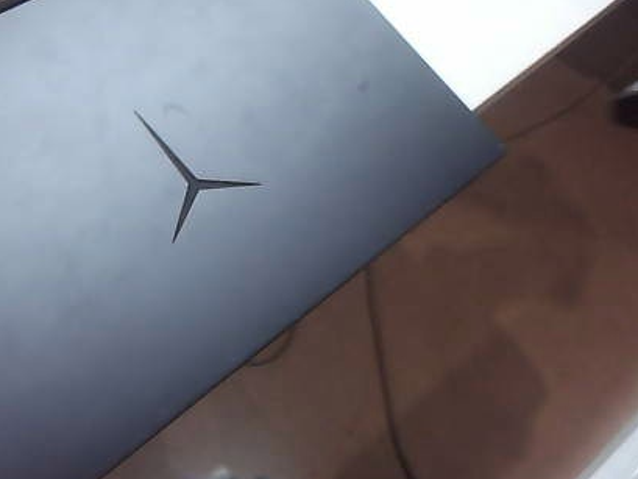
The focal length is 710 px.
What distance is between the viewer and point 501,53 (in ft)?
1.677

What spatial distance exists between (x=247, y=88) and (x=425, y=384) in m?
0.887

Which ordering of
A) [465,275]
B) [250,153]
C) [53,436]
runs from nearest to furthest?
1. [53,436]
2. [250,153]
3. [465,275]

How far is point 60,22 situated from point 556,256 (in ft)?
3.769

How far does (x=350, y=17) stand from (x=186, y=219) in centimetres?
18.4

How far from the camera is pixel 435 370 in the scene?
48.55 inches

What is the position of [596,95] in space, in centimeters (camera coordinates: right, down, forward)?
(61.1, -31.6, 156.6)

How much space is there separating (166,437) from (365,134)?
79.9 cm

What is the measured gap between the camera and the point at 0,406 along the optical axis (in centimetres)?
33.5

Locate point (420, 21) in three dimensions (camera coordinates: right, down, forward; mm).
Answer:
(73, -157, 507)

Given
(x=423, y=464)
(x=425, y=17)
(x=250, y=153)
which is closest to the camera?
(x=250, y=153)

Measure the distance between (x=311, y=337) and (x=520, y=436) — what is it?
392 millimetres

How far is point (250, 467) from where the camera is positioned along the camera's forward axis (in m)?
1.104

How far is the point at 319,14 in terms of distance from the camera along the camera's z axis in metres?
0.464

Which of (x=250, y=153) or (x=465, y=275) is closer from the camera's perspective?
(x=250, y=153)

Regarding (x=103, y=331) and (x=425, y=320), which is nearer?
(x=103, y=331)

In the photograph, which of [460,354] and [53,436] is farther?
[460,354]

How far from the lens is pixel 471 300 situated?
130.2cm

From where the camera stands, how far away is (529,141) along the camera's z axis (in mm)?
1476

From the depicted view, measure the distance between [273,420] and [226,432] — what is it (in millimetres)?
77

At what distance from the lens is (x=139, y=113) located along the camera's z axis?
0.408 meters

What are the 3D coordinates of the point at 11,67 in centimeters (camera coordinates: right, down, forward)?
(-17.6, -9.8, 40.1)

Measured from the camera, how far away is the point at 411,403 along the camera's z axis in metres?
1.200
